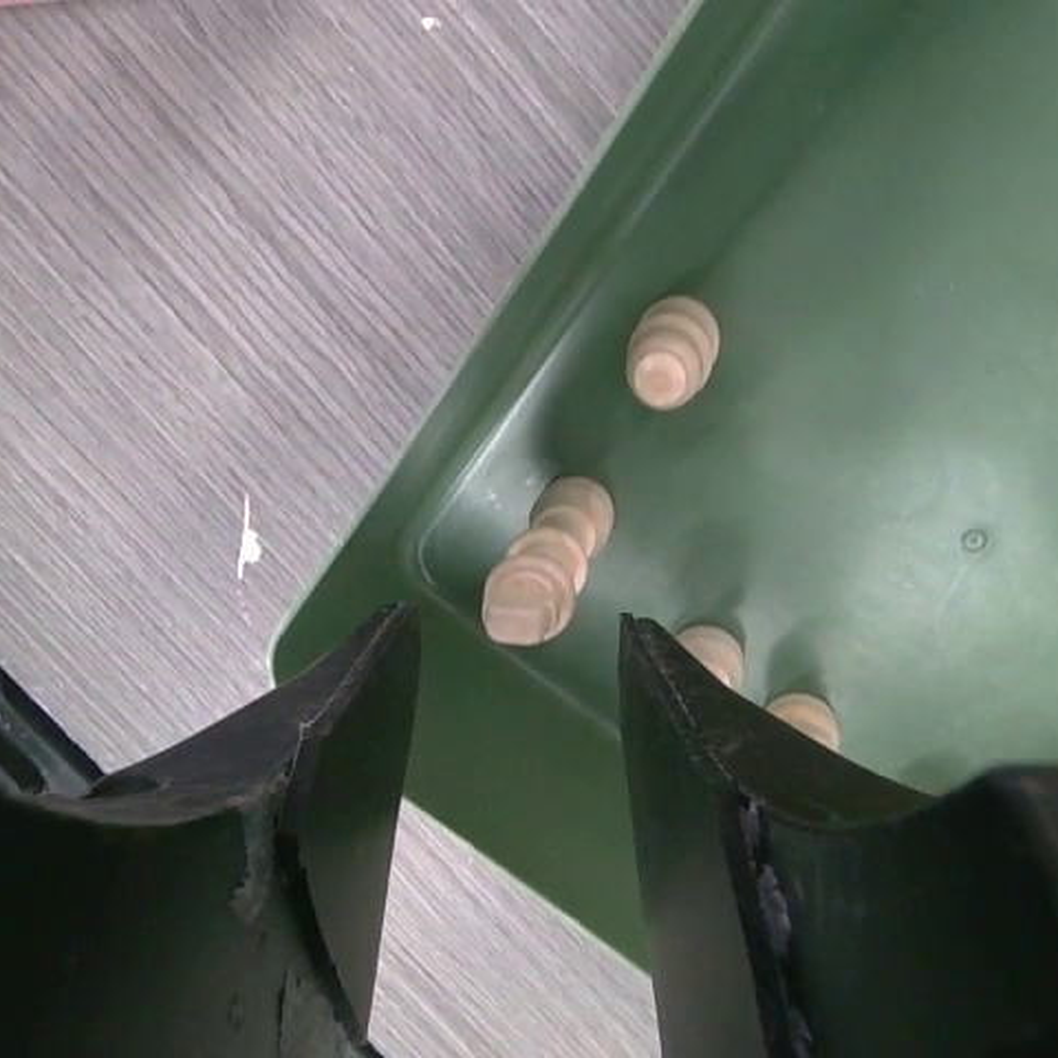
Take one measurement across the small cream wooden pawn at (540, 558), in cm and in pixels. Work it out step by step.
Physical size ≈ 1.5 cm
Edges: (512, 544), (585, 581)
Apparent size = √((585 − 512)² + (581 − 544)²) = 82 px
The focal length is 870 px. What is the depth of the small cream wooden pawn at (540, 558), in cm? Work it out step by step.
Depth = focal length × physical size / apparent size = 870 × 1.5 / 82 = 15.9 cm
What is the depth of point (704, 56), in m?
0.136
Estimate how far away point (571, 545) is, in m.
0.161
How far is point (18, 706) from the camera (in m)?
0.261
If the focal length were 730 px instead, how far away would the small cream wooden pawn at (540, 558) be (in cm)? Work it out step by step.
Depth = focal length × physical size / apparent size = 730 × 1.5 / 82 = 13.4 cm
